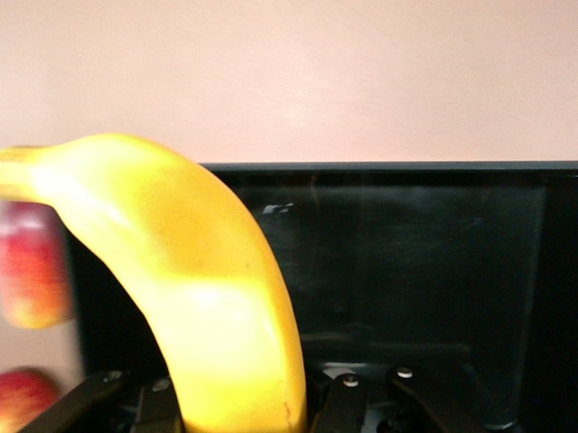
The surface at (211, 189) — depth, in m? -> approximately 0.092 metres
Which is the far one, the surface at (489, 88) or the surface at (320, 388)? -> the surface at (489, 88)
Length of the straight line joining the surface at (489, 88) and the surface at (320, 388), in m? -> approximately 0.240 metres
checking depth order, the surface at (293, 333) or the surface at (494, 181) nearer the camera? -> the surface at (293, 333)
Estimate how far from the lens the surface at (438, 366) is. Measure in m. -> approximately 0.290 metres
